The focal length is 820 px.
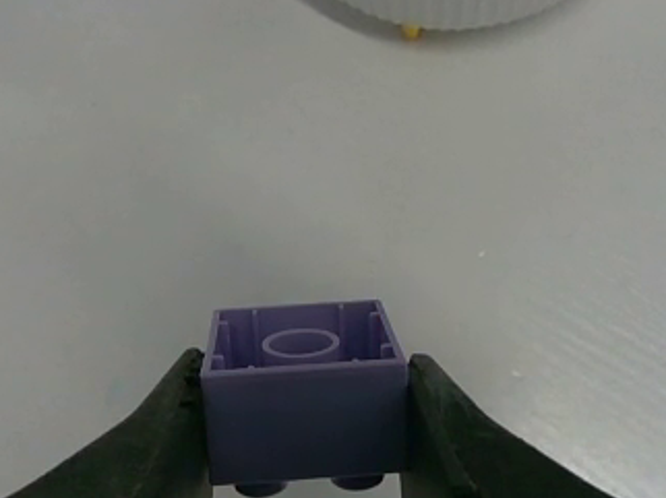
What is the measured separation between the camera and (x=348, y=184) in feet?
0.96

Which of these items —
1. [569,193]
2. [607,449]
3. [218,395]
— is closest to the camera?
[218,395]

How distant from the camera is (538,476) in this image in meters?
0.09

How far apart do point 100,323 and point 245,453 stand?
18.1 centimetres

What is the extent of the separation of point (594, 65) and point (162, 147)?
0.16 metres

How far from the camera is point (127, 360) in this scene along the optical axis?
0.948 ft

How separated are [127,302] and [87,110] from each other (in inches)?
3.11

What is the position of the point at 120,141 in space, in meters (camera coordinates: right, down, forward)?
(-0.081, -0.041, 0.309)

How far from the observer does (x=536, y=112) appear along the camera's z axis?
11.44 inches

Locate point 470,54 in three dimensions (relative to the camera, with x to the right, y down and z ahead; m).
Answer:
(0.050, -0.071, 0.299)

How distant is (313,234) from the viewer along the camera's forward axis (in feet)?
0.95

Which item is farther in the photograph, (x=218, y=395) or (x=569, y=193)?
(x=569, y=193)

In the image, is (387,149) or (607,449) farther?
(387,149)

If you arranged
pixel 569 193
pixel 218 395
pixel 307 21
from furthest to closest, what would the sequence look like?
pixel 307 21 > pixel 569 193 > pixel 218 395

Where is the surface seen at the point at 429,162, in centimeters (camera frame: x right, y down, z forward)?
(3.4, -3.1, 29.1)

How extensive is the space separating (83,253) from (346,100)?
0.11 m

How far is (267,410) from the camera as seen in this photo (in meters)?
0.12

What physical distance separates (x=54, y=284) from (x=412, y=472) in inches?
8.28

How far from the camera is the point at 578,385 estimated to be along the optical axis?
26.7 centimetres

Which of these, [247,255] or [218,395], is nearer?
[218,395]

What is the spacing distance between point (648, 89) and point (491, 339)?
10.5cm

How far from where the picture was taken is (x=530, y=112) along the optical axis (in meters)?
0.29

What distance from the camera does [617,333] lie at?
0.27m
